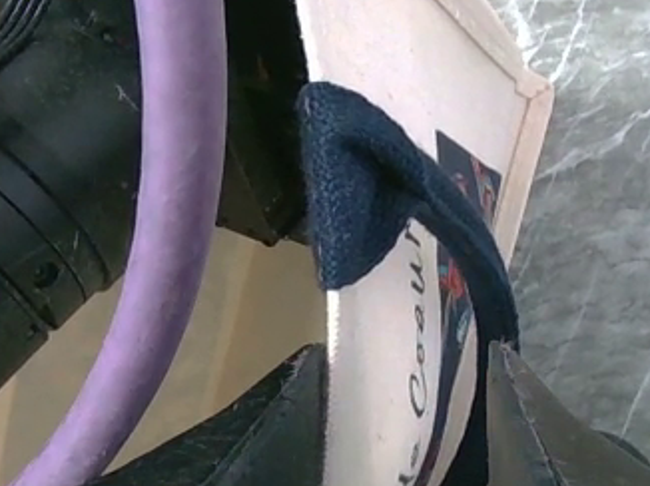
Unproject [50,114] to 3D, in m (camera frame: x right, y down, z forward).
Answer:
(-0.057, -0.027, 0.175)

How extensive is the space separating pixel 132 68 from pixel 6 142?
3.2 centimetres

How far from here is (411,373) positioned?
0.17 m

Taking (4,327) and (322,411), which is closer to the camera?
(322,411)

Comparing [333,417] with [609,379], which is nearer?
[333,417]

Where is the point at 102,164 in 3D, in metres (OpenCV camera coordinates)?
(-0.047, -0.017, 0.178)

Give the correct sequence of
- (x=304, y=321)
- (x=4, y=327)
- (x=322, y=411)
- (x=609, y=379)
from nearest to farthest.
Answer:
(x=322, y=411) → (x=4, y=327) → (x=609, y=379) → (x=304, y=321)

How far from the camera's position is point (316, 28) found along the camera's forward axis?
0.482ft

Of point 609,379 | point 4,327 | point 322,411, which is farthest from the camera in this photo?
point 609,379

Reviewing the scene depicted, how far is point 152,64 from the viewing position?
112mm

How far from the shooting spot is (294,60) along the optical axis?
18.9cm

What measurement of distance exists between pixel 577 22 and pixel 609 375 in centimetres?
17.2

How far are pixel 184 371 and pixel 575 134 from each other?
0.23 meters

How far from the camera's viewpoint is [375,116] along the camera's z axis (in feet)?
0.49

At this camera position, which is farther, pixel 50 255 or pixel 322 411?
pixel 50 255

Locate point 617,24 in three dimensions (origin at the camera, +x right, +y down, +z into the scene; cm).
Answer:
(14.1, -10.6, 36.7)

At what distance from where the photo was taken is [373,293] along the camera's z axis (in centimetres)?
15.6

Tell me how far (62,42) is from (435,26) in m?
0.09

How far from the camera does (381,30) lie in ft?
0.59

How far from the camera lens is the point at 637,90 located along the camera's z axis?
359 mm

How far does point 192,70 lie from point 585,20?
0.31 meters

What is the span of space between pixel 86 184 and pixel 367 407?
77 mm

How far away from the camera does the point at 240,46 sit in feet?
0.64
